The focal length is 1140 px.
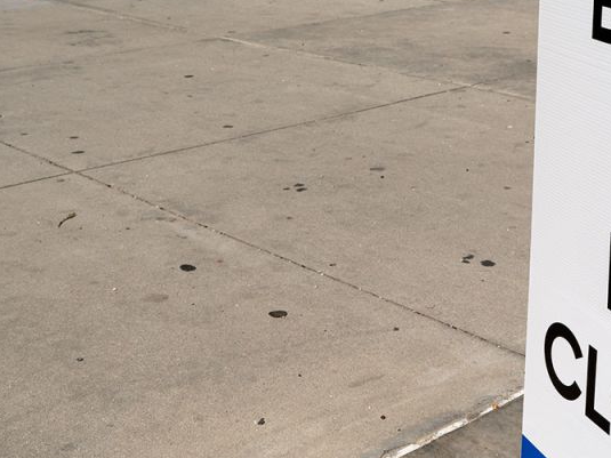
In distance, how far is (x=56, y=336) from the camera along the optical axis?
3187 mm

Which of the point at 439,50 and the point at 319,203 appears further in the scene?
the point at 439,50

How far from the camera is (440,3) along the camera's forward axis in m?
8.15

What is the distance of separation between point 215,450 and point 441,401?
0.57m

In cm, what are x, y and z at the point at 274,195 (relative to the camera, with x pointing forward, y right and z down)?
(422, -11, -12)

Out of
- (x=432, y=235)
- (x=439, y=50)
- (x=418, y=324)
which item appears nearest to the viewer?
(x=418, y=324)

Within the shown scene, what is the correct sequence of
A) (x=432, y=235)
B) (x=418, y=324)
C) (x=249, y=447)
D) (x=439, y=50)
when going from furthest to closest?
(x=439, y=50), (x=432, y=235), (x=418, y=324), (x=249, y=447)

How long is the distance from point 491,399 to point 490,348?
272 millimetres

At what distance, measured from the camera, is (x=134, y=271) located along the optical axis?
3.60 m

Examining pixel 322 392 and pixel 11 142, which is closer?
pixel 322 392

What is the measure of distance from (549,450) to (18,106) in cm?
390

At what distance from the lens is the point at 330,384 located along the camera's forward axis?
2888 millimetres

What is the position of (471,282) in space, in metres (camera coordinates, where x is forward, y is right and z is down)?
(3.47, 0.50, 0.16)

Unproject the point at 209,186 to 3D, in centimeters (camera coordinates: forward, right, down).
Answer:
(433, -36, -16)

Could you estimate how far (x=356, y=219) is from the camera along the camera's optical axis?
3.96m

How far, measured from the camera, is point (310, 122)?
514cm

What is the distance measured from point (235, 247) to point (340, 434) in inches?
48.0

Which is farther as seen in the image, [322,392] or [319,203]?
[319,203]

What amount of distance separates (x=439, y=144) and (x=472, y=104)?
0.68 metres

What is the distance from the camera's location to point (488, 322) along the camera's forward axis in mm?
3210

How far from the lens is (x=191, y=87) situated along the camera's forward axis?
230 inches

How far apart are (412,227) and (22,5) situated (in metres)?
5.35

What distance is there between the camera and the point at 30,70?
629 cm
